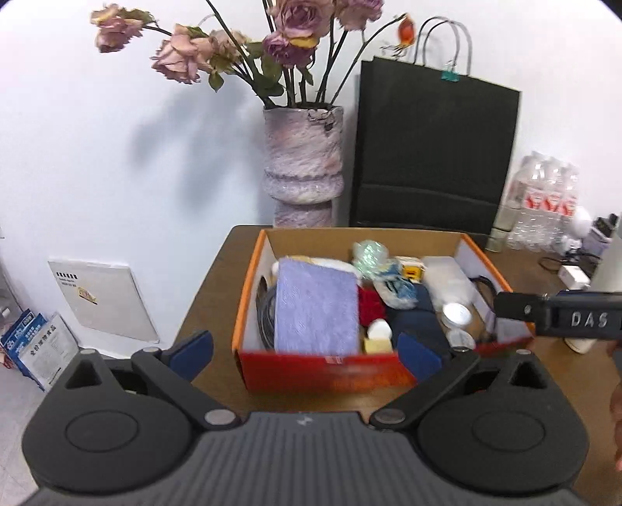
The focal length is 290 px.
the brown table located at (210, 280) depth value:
43 cm.
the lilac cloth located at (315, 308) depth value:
31 cm.
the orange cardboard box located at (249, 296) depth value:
30 cm.
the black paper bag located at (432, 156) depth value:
39 cm.
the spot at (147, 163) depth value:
53 cm.
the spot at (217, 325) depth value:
35 cm.
